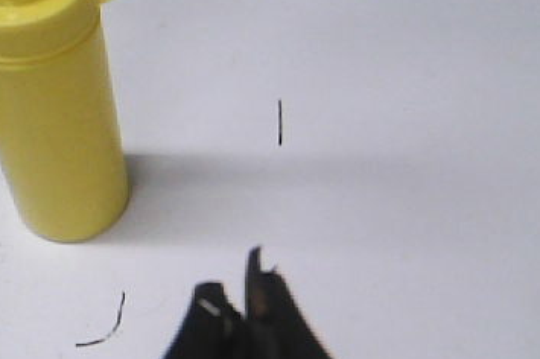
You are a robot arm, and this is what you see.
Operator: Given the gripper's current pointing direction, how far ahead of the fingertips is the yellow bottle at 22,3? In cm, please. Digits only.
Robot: 19.2
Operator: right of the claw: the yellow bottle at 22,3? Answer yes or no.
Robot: No
